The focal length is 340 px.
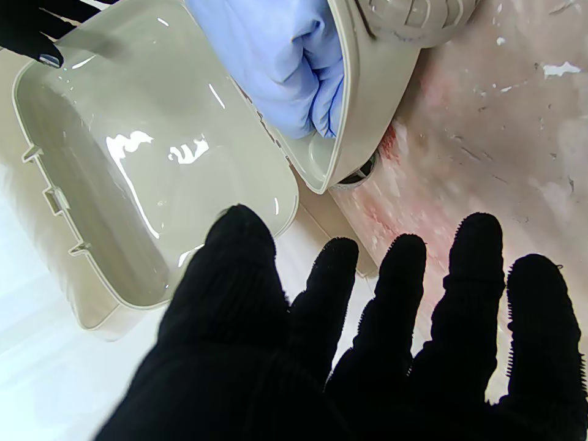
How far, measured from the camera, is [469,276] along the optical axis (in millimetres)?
104

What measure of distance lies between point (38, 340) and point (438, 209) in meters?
0.512

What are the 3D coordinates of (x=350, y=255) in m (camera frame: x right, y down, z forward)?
(0.024, 0.015, 0.142)

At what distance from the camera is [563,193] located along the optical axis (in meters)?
0.142

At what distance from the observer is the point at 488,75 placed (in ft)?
0.489

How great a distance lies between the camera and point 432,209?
9.91 inches

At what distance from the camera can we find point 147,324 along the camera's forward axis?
470 mm

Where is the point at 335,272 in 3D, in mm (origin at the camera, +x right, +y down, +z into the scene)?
(17, 21, 135)

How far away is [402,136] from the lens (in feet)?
0.787

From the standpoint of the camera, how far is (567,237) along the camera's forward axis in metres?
0.151

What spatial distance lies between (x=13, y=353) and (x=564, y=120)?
605 mm

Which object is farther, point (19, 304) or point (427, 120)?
point (19, 304)

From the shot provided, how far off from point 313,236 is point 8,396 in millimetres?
432

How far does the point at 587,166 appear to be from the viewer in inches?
4.99

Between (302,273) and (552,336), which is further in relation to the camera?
(302,273)

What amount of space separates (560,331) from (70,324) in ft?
1.767
